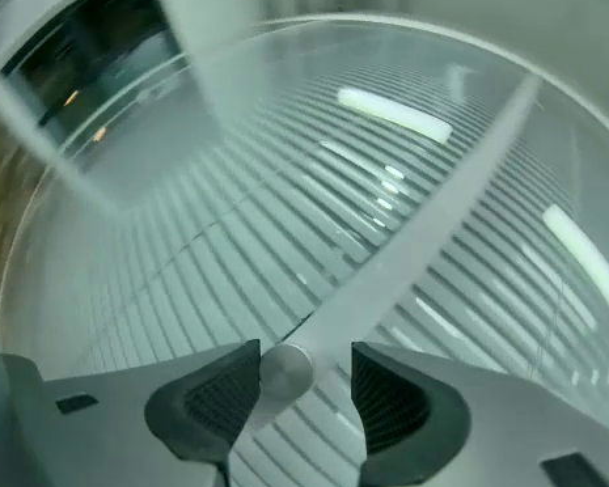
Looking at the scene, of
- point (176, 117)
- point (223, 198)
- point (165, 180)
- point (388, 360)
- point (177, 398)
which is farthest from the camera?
point (176, 117)

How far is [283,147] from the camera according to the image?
259 millimetres

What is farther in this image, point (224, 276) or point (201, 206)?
point (201, 206)

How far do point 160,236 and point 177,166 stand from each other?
139mm

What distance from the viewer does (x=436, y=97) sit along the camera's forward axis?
0.929 ft

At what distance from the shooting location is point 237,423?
7.4cm

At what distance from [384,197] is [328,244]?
0.080 metres

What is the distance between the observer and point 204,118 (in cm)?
35.5

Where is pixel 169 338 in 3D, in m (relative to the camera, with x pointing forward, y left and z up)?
(0.161, 0.133, -0.094)

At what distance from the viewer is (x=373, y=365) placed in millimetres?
80

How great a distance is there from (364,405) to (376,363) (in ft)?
0.099

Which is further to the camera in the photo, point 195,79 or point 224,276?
point 195,79

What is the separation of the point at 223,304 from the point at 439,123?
378 mm

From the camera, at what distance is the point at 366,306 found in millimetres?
118

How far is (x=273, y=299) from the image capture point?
0.544 feet

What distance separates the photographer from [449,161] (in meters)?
0.205

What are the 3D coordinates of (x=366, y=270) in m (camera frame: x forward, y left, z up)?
(0.130, -0.042, -0.018)

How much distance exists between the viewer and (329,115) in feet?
0.930

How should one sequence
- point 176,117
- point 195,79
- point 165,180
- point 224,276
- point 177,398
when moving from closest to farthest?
point 177,398, point 224,276, point 165,180, point 176,117, point 195,79

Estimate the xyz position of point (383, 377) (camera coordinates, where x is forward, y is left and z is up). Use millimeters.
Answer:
(73, -34, -58)

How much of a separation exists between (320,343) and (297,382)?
0.089 feet

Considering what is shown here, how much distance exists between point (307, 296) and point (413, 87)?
44.6 cm
